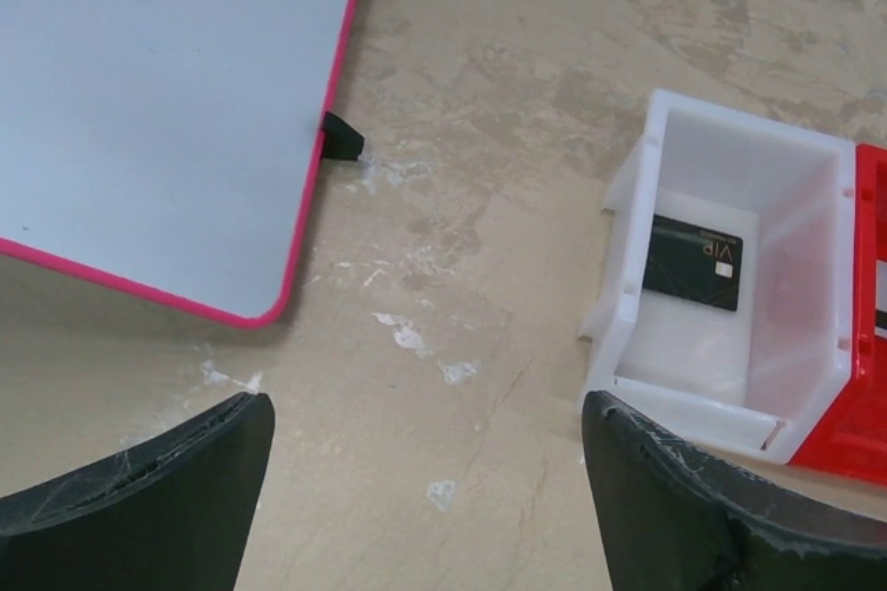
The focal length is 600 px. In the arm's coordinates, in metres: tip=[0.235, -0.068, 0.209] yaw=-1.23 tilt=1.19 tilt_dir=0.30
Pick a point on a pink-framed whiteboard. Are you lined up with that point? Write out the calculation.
Pink-framed whiteboard: at (94, 103)
Spot straight below the gripper: (409, 473)
Offset right in the image ~ -0.147 m
Offset up in the image ~ 0.150 m
Image right, in the arm's axes = (cos(yaw), sin(yaw)) = (cos(-1.23), sin(-1.23)) = (0.334, -0.942)
Image up, in the arm's axes = (-sin(yaw), cos(yaw)) = (0.942, 0.334)
Move = offset right * image right + offset up * image up = -0.147 * (0.334, -0.942) + 0.150 * (0.942, 0.334) = (0.092, 0.189) m
New position = tip + move = (0.235, -0.068) + (0.092, 0.189) = (0.327, 0.121) m
Distance to move = sqrt(0.092**2 + 0.189**2) = 0.210 m
Lined up (within 0.02 m)? 0.210 >= 0.02, so no
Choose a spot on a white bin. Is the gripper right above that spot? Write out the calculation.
White bin: at (734, 375)
Spot straight below the gripper: (409, 473)
Offset right in the image ~ 0.198 m
Offset up in the image ~ 0.058 m
Image right, in the arm's axes = (cos(yaw), sin(yaw)) = (cos(-1.23), sin(-1.23)) = (0.334, -0.942)
Image up, in the arm's axes = (-sin(yaw), cos(yaw)) = (0.942, 0.334)
Move = offset right * image right + offset up * image up = 0.198 * (0.334, -0.942) + 0.058 * (0.942, 0.334) = (0.121, -0.167) m
New position = tip + move = (0.235, -0.068) + (0.121, -0.167) = (0.356, -0.235) m
Distance to move = sqrt(0.121**2 + (-0.167)**2) = 0.206 m
Lined up (within 0.02 m)? 0.206 >= 0.02, so no
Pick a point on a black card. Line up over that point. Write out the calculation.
Black card: at (693, 258)
Spot straight below the gripper: (409, 473)
Offset right in the image ~ 0.180 m
Offset up in the image ~ 0.134 m
Image right, in the arm's axes = (cos(yaw), sin(yaw)) = (cos(-1.23), sin(-1.23)) = (0.334, -0.942)
Image up, in the arm's axes = (-sin(yaw), cos(yaw)) = (0.942, 0.334)
Move = offset right * image right + offset up * image up = 0.180 * (0.334, -0.942) + 0.134 * (0.942, 0.334) = (0.186, -0.125) m
New position = tip + move = (0.235, -0.068) + (0.186, -0.125) = (0.421, -0.193) m
Distance to move = sqrt(0.186**2 + (-0.125)**2) = 0.224 m
Lined up before moving (within 0.02 m)? 0.224 >= 0.02, so no
